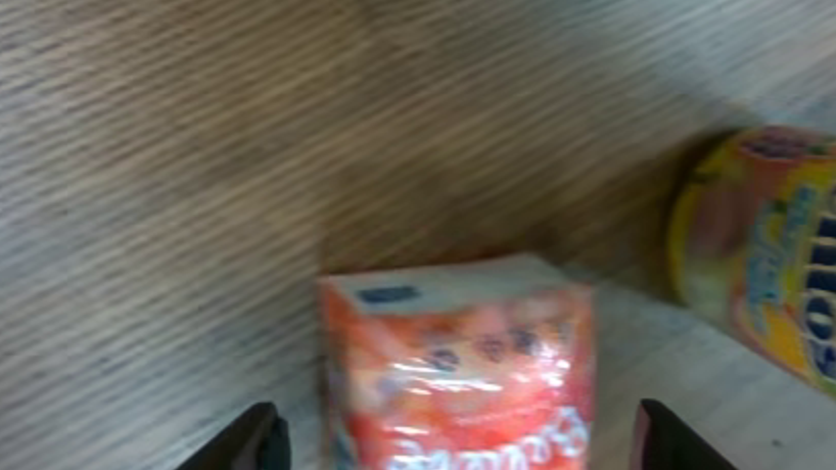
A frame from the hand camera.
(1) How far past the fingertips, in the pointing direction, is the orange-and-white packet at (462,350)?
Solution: approx. 1.0 in
